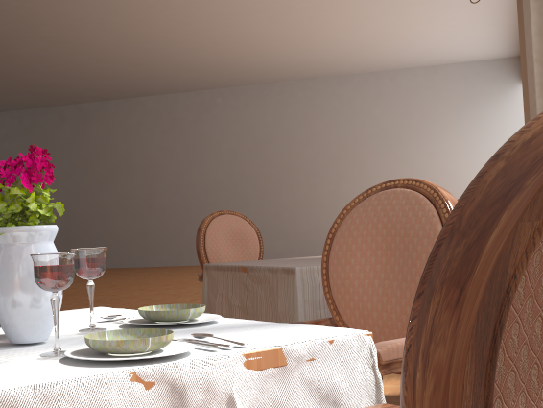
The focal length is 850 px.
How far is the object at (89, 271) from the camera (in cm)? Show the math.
Opposite edges: (89, 247), (95, 330)
Real size ≈ 13.6 cm
Apparent size = √((95 - 89)² + (330 - 247)²) = 83 px
Depth = focal length · real size / apparent size = 850 · 13.6 / 83 = 139.3 cm
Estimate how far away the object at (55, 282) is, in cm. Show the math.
Opposite edges: (51, 253), (61, 355)
Real size ≈ 13.7 cm
Apparent size = √((61 - 51)² + (355 - 253)²) = 102 px
Depth = focal length · real size / apparent size = 850 · 13.7 / 102 = 114.2 cm
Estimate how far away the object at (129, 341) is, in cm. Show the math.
Opposite edges: (84, 340), (172, 340)
Real size ≈ 11.4 cm
Apparent size = 172 - 84 = 88 px
Depth = focal length · real size / apparent size = 850 · 11.4 / 88 = 110.1 cm
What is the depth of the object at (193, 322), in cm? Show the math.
Opposite edges: (123, 323), (221, 317)
Real size ≈ 16.8 cm
Apparent size = √((221 - 123)² + (323 - 317)²) = 98 px
Depth = focal length · real size / apparent size = 850 · 16.8 / 98 = 145.7 cm
